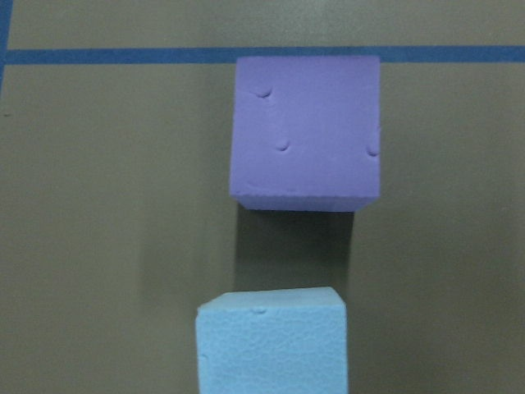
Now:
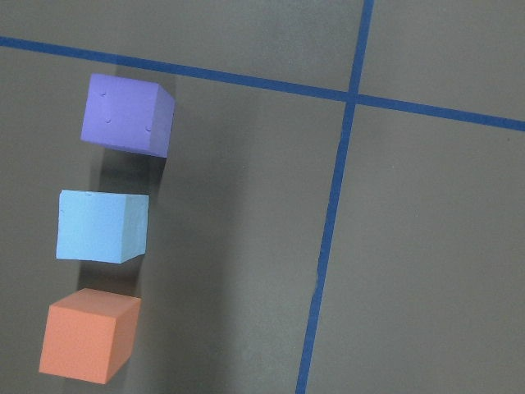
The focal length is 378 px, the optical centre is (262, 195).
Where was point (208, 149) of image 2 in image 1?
[431, 186]
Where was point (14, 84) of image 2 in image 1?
[70, 121]
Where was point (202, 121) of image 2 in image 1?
[410, 137]
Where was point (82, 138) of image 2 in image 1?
[232, 190]
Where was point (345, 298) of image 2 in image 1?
out of view
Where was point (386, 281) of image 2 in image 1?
out of view
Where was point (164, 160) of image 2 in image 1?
[352, 216]
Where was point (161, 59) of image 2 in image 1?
[317, 42]
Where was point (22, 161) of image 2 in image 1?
[93, 251]
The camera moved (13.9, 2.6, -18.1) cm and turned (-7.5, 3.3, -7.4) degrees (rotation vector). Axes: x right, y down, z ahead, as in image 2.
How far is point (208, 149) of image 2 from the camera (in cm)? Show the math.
Same point in image 1: (431, 186)
Lens distortion: small
Corrected for the turn = (431, 186) rotated by (7.5, -3.3, 7.4) degrees = (410, 157)
Shift in x = 410 - 208 = 202 px
Pixels from centre = 410 - 262 = 148 px
Depth = (focal length · move right - pixels from centre · move ahead) / shift = (378 · 13.9 - 148 · (-18.1)) / 202 = (5254.2 - (-2678.8)) / 202 = 7933 / 202 = 39.3 cm
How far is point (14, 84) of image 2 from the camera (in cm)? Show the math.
Same point in image 1: (70, 121)
Lens distortion: small
Corrected for the turn = (70, 121) rotated by (7.5, -3.3, 7.4) degrees = (49, 37)
Shift in y = 37 - 84 = -47 px
Pixels from centre = 37 - 195 = -158 px
Depth = (focal length · move down - pixels from centre · move ahead) / shift = (378 · 2.6 - (-158) · (-18.1)) / (-47) = (982.8 - 2859.8) / (-47) = -1877 / (-47) = 39.9 cm
